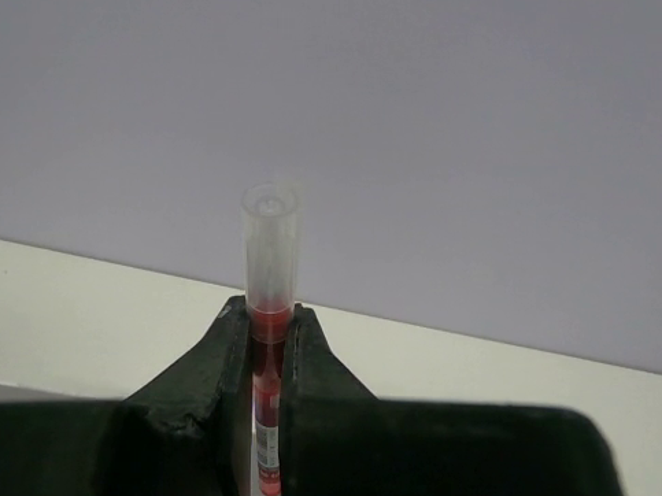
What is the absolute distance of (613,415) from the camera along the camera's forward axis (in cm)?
46.8

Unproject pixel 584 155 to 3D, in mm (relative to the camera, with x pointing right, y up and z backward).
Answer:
(173, 63, -380)

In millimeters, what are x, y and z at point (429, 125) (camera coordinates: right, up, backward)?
(66, 83, -371)

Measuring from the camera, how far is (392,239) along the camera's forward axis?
17.19 inches

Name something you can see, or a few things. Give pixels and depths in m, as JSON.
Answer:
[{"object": "red marker", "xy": [269, 247], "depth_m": 0.113}]

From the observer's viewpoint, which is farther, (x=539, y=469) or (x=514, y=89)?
(x=514, y=89)

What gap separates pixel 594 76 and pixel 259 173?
229 mm

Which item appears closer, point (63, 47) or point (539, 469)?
point (539, 469)

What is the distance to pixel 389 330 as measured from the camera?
1.593 feet

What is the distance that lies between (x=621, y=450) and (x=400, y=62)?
0.35m

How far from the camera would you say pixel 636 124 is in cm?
36.3

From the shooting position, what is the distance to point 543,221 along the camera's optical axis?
1.371 feet

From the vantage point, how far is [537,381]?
47.8 cm

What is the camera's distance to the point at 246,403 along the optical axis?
0.09m

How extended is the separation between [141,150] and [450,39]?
22.8 centimetres

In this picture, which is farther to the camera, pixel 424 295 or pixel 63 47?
pixel 424 295

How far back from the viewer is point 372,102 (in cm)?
36.2

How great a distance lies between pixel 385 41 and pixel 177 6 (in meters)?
0.13
